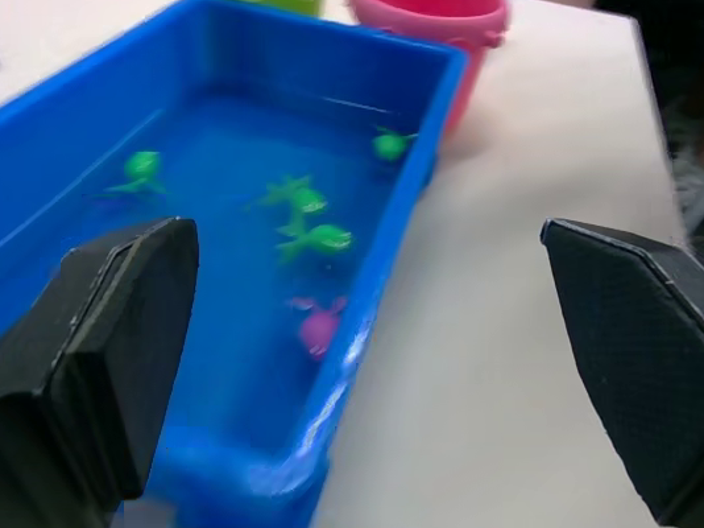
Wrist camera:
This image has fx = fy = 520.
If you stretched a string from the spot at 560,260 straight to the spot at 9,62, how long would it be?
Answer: ~45.4 centimetres.
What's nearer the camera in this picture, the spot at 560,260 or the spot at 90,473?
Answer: The spot at 90,473.
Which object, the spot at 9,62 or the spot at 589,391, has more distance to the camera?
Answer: The spot at 9,62.
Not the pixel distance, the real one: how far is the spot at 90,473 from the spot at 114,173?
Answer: ~25.5 centimetres.
